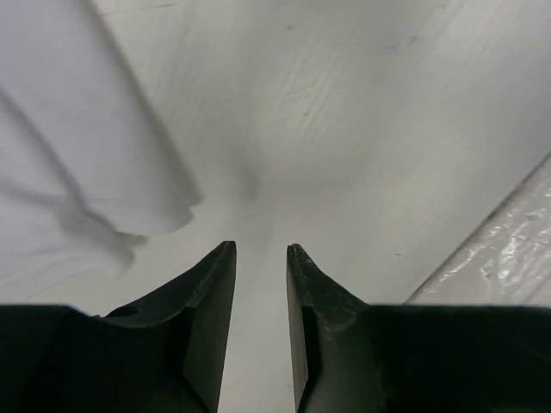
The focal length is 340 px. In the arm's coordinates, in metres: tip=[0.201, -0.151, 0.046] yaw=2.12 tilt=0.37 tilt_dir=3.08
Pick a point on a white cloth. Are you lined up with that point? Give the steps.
White cloth: pixel (87, 176)
Spot straight below the gripper: (248, 211)
Error right in the picture ≈ -0.070 m
Error up in the picture ≈ 0.029 m
Picture right, in the arm's axes = (cos(yaw), sin(yaw)) = (cos(2.12), sin(2.12)) = (-0.522, 0.853)
Picture up, in the arm's axes = (-sin(yaw), cos(yaw)) = (-0.853, -0.522)
Move = error right × picture right + error up × picture up = -0.070 × (-0.522, 0.853) + 0.029 × (-0.853, -0.522) = (0.012, -0.075) m
Target = tip + move = (0.201, -0.151) + (0.012, -0.075) = (0.213, -0.226) m
Distance to move = √(0.012² + (-0.075)²) = 0.076 m
Lined up (within 0.02 m)? 0.076 ≥ 0.02, so no
